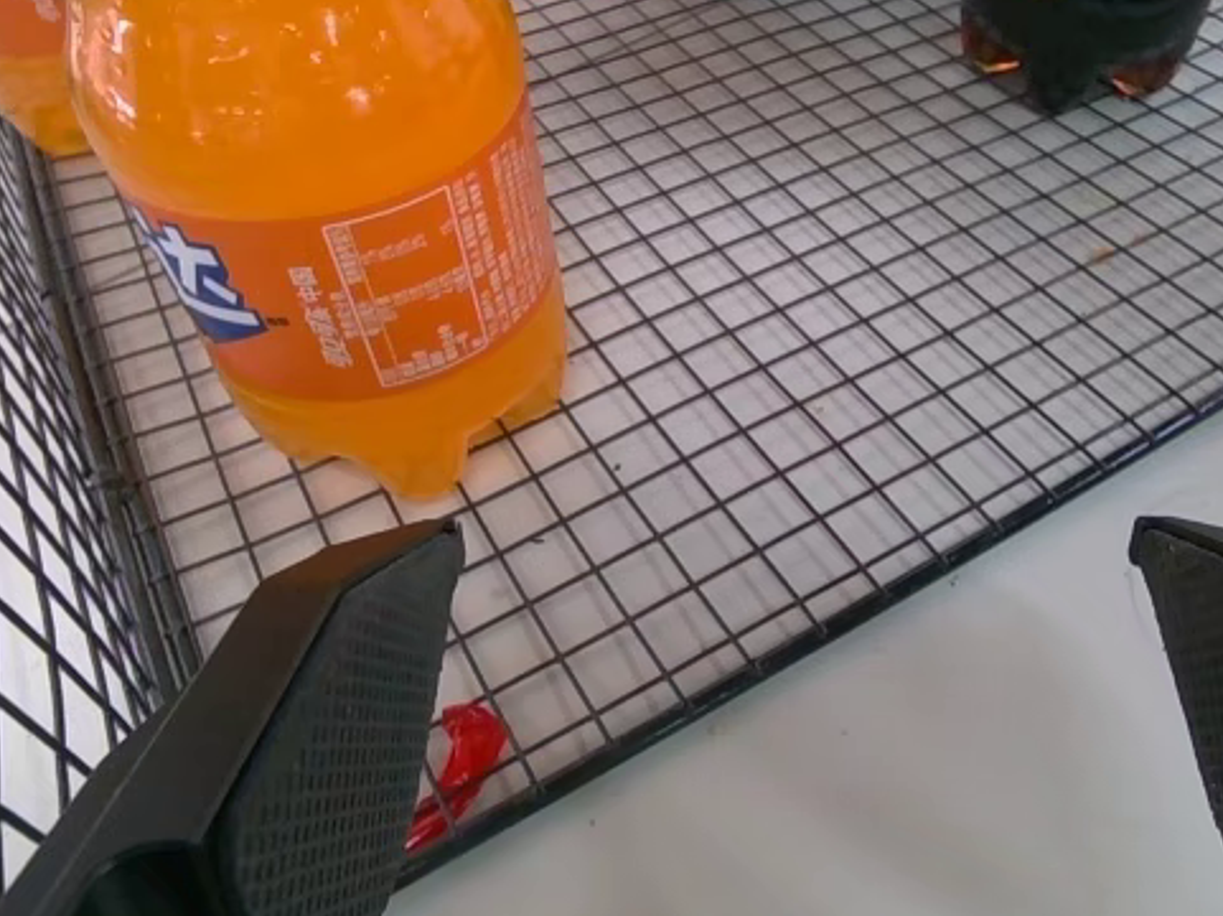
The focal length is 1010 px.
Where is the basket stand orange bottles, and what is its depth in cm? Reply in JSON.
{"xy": [314, 169], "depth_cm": 13.5}
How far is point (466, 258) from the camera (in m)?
0.154
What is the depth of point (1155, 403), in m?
0.193
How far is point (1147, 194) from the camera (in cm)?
23.6
